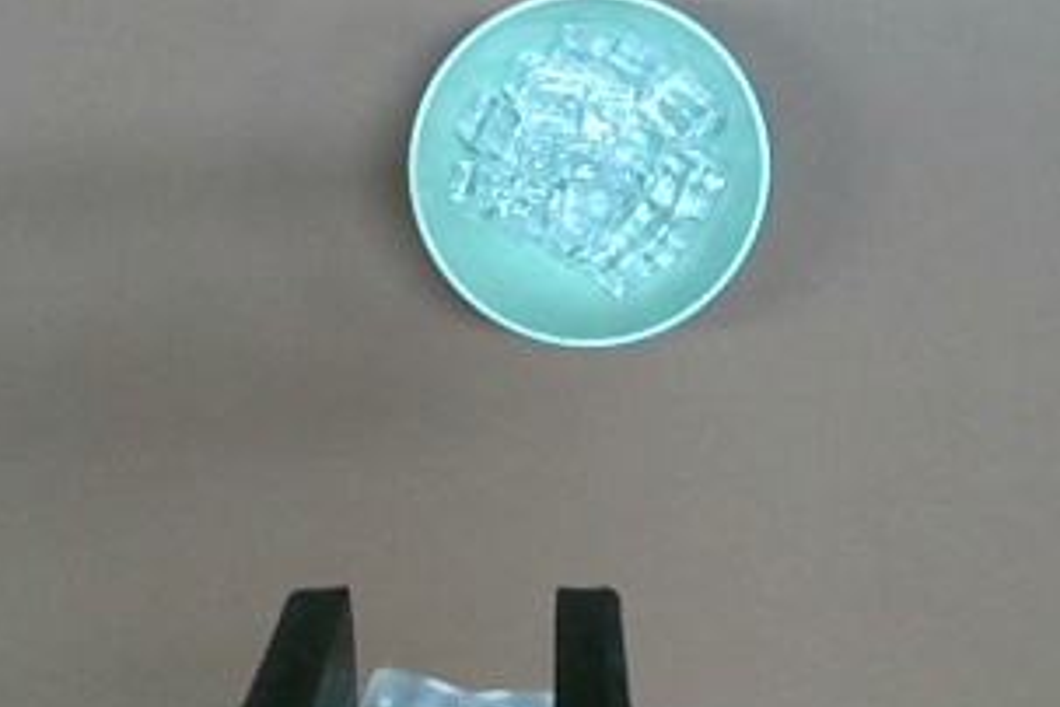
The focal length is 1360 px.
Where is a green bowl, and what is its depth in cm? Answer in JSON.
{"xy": [543, 302], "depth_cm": 53.4}
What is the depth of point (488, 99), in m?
0.532
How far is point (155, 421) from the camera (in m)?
0.574
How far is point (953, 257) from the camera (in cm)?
56.1
